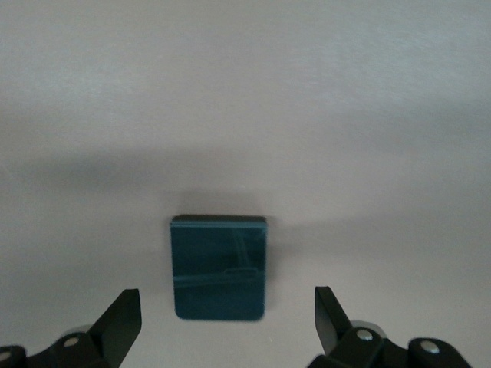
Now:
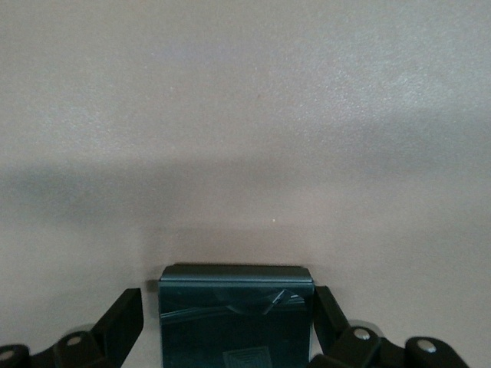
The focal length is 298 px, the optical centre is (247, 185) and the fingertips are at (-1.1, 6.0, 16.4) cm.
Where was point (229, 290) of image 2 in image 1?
[214, 230]
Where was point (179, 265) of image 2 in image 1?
[183, 216]
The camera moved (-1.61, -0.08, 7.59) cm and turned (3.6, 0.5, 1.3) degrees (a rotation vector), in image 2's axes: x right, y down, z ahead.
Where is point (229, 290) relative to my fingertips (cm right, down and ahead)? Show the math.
Match in image 1: (214, 230)
Lens distortion: small
Corrected for the turn = (214, 230) rotated by (-3.6, -0.5, -1.3) degrees = (212, 250)
Parallax in y = 250 - 290 = -40 px
Pixels from centre = 250 - 185 = 65 px
Depth = (focal length · move down - pixels from centre · move ahead) / parallax = (298 · (-0.08) - 65 · 7.59) / (-40) = (-23.84 - 493.35) / (-40) = -517.19 / (-40) = 12.9 cm
Right of the camera = (x - centre x) · depth / focal length = (229 - 247) · 12.9 / 298 = -0.8 cm
Down from the camera = (y - centre y) · depth / focal length = (290 - 185) · 12.9 / 298 = 4.5 cm
Offset = (right, down, depth) - fingertips = (-0.8, 4.5, 12.9) - (-1.1, 6.0, 16.4) = (0.3, -1.5, -3.5) cm
Would closing now pinch that exact spot? maybe
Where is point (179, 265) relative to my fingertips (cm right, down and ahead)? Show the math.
Match in image 1: (183, 216)
Lens distortion: small
Corrected for the turn = (183, 216) rotated by (-3.6, -0.5, -1.3) degrees = (181, 237)
Parallax in y = 237 - 265 = -28 px
Pixels from centre = 237 - 185 = 52 px
Depth = (focal length · move down - pixels from centre · move ahead) / parallax = (298 · (-0.08) - 52 · 7.59) / (-28) = (-23.84 - 394.68) / (-28) = -418.52 / (-28) = 14.9 cm
Right of the camera = (x - centre x) · depth / focal length = (179 - 247) · 14.9 / 298 = -3.4 cm
Down from the camera = (y - centre y) · depth / focal length = (265 - 185) · 14.9 / 298 = 4.0 cm
Offset = (right, down, depth) - fingertips = (-3.4, 4.0, 14.9) - (-1.1, 6.0, 16.4) = (-2.3, -2.0, -1.5) cm
Would closing now pinch that exact spot? no
